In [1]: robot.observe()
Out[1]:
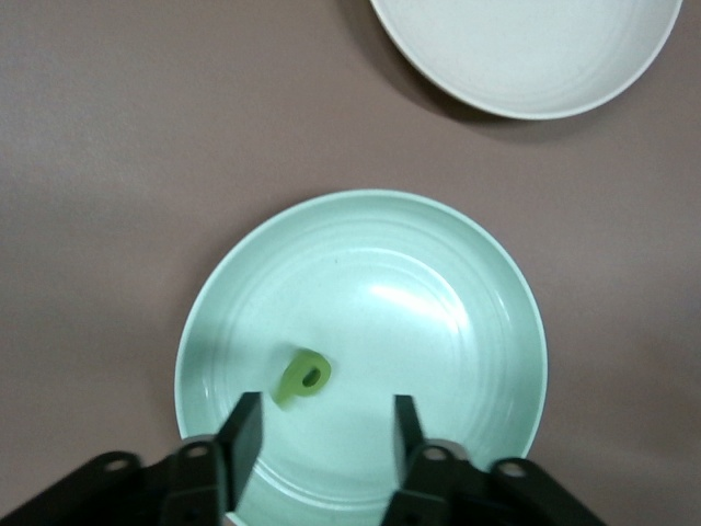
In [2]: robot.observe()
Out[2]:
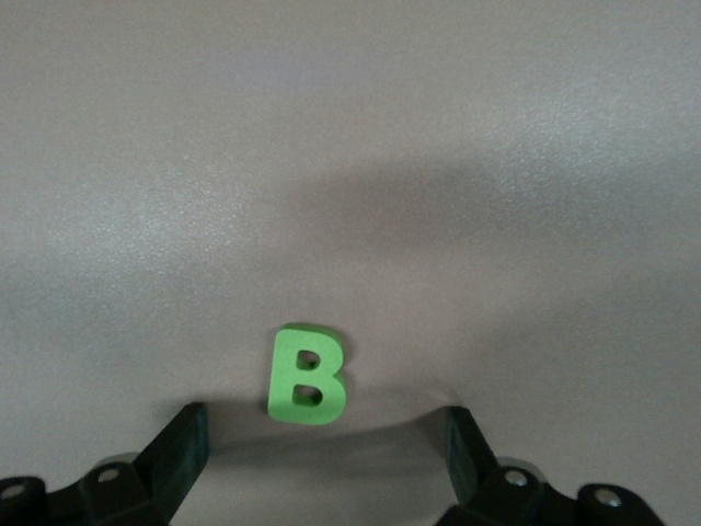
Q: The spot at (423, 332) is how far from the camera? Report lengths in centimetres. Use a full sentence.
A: From the lens, the spot at (423, 332) is about 14.0 cm away.
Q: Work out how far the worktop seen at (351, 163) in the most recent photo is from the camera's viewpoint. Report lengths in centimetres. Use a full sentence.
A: Along the camera's viewing axis, the worktop seen at (351, 163) in the most recent photo is 13.3 cm out.
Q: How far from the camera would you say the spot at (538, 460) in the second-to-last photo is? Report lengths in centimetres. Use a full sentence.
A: Relative to the camera, the spot at (538, 460) in the second-to-last photo sits at a depth of 26.8 cm.
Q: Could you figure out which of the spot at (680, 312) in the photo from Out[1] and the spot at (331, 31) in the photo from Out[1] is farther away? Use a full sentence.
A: Of the two, the spot at (680, 312) in the photo from Out[1] and the spot at (331, 31) in the photo from Out[1], the farther is the spot at (680, 312) in the photo from Out[1].
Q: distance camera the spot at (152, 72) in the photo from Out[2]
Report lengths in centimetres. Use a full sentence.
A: The spot at (152, 72) in the photo from Out[2] has a depth from the camera of 13.1 cm.
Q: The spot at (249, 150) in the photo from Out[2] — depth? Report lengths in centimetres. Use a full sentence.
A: The distance between the lens and the spot at (249, 150) in the photo from Out[2] is 13.3 cm.
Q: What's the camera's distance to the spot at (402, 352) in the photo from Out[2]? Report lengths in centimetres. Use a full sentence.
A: The depth of the spot at (402, 352) in the photo from Out[2] is 14.1 cm.
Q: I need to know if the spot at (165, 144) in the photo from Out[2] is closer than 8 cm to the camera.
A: nope
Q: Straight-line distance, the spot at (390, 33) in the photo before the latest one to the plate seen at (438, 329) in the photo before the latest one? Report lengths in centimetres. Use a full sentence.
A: The Euclidean distance from the spot at (390, 33) in the photo before the latest one to the plate seen at (438, 329) in the photo before the latest one measures 16.1 cm.
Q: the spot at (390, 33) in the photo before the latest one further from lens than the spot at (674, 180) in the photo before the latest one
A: nope
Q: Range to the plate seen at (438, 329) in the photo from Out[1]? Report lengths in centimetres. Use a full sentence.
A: Looking through the camera, the plate seen at (438, 329) in the photo from Out[1] is about 24.5 cm away.
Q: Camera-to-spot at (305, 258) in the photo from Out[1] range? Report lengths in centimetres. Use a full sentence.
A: The camera is separated from the spot at (305, 258) in the photo from Out[1] by 22.6 cm.
